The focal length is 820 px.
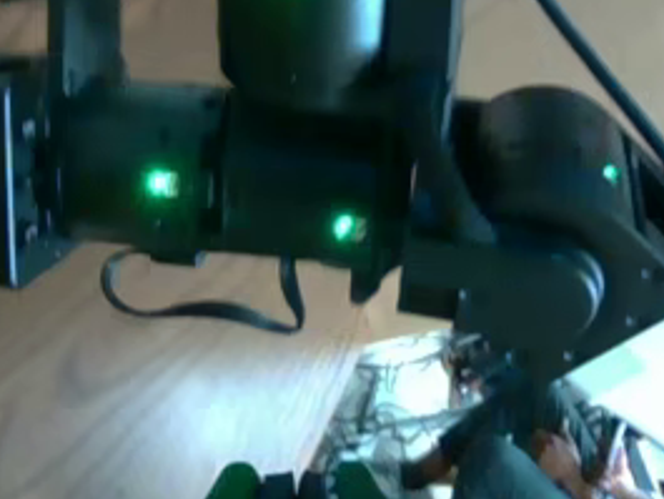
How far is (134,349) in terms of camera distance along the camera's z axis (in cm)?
61.2

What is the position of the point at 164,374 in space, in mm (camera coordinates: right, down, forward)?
(-133, 98, 637)

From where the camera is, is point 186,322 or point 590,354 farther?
point 186,322

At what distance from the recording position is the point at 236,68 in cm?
22.7

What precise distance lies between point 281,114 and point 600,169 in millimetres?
96

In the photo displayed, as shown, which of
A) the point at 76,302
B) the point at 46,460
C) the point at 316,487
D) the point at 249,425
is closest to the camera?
the point at 316,487

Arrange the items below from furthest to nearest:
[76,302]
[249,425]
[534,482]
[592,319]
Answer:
[534,482] → [249,425] → [76,302] → [592,319]

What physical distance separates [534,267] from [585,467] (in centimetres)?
190.3

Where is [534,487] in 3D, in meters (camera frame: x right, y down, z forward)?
(0.445, 0.525, 1.840)

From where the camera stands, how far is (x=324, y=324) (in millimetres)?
918

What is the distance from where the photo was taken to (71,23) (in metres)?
0.250

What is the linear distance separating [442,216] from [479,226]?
11 millimetres

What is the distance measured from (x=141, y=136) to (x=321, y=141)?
5.6 cm

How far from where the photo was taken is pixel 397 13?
0.215 meters

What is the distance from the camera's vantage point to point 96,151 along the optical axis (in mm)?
250

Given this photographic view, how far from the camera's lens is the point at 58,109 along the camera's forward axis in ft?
0.828

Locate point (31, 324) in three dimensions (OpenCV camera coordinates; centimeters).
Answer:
(-19.6, 4.9, 52.2)

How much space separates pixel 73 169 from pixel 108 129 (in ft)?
0.055

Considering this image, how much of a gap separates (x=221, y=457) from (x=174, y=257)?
45.1cm

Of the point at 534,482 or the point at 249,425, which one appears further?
the point at 534,482

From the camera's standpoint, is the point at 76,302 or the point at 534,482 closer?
the point at 76,302

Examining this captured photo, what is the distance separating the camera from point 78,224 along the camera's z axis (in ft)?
0.854

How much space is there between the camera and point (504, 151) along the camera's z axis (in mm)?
247
